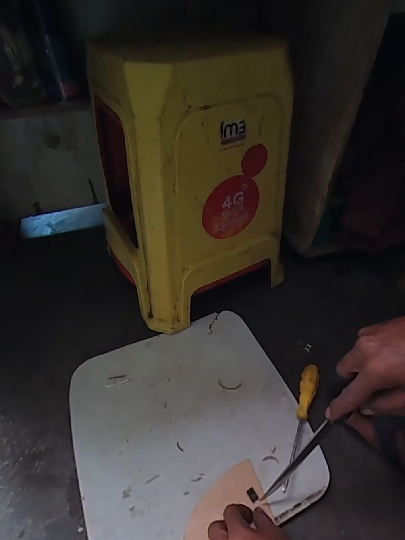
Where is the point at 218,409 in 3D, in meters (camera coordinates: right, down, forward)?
(0.030, 0.255, 0.535)

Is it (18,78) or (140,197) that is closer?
(140,197)

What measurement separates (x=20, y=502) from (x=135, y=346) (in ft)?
0.950

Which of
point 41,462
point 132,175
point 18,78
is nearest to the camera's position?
point 132,175

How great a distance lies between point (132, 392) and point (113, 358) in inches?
3.14

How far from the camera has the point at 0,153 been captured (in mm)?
704

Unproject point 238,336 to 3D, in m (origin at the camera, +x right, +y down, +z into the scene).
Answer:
(0.076, 0.140, 0.620)

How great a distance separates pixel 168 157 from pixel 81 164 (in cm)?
49.1

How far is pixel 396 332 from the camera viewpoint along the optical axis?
316 mm

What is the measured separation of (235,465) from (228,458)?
1.5 centimetres

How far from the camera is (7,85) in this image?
55.5 centimetres

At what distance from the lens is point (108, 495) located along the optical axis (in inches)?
17.69

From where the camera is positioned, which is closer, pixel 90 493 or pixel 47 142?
pixel 90 493

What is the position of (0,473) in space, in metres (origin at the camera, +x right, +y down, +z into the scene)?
(-0.327, 0.329, 0.473)

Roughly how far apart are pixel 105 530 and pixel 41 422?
207 mm

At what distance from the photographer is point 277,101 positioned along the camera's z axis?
1.375ft

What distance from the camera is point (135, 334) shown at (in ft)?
2.074

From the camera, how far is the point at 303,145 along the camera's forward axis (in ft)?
1.921

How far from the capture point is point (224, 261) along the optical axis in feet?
1.849

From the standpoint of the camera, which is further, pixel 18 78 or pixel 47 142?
pixel 47 142

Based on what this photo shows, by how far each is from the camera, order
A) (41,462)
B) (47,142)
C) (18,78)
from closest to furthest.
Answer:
1. (41,462)
2. (18,78)
3. (47,142)

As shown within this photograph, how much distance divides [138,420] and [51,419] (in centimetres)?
15.7

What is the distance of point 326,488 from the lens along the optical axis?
45.6cm
